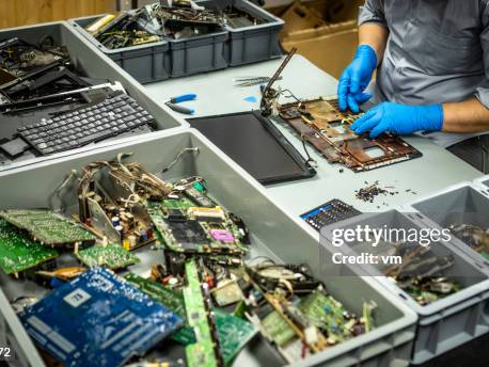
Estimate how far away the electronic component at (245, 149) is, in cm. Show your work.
Edge pixels: (187, 120), (315, 174)
Actual size ≈ 42.5 cm
Size in pixels = √((315 - 187)² + (174 - 120)²) = 139 px
Focal length ≈ 670 px
Distance from the camera = focal length · actual size / size in pixels = 670 · 42.5 / 139 = 204.9 cm
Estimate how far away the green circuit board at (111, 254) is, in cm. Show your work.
Edge pixels: (75, 251), (139, 259)
Actual size ≈ 15.1 cm
Size in pixels = √((139 - 75)² + (259 - 251)²) = 64 px
Distance from the camera = focal length · actual size / size in pixels = 670 · 15.1 / 64 = 158.1 cm
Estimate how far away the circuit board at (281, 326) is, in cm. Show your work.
Edge pixels: (266, 315), (289, 342)
Actual size ≈ 7.1 cm
Size in pixels = √((289 - 266)² + (342 - 315)²) = 35 px
Distance from the camera = focal length · actual size / size in pixels = 670 · 7.1 / 35 = 135.9 cm
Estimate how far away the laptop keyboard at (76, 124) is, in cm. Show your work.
Edge pixels: (29, 145), (143, 107)
Actual size ≈ 35.1 cm
Size in pixels = √((143 - 29)² + (145 - 107)²) = 120 px
Distance from the camera = focal length · actual size / size in pixels = 670 · 35.1 / 120 = 196.0 cm
